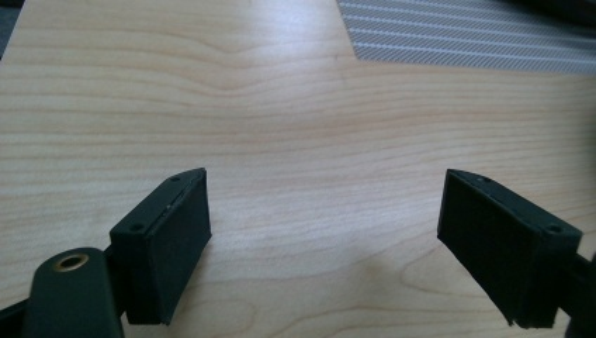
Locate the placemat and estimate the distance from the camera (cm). (464, 38), 20.3 cm
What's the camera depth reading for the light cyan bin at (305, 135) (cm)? Not in view
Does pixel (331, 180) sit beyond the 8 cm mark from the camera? Yes
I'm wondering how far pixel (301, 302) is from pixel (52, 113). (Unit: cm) 11.7
